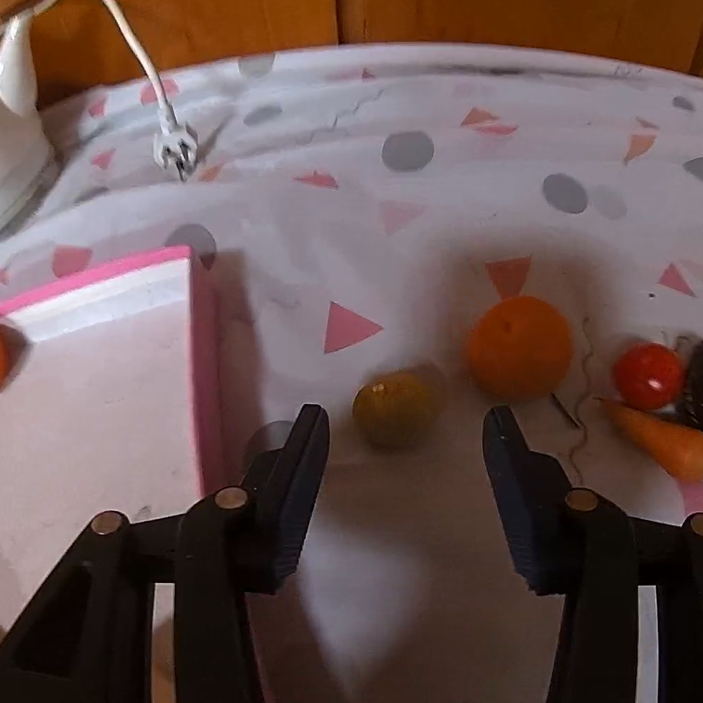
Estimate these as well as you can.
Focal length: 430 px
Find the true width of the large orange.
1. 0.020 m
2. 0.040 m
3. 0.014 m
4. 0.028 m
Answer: 2.
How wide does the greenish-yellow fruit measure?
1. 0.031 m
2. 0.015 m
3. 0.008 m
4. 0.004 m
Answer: 1.
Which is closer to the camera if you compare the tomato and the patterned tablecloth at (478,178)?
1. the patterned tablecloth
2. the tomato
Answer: 2.
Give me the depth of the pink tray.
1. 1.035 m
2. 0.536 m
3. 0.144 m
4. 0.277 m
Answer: 3.
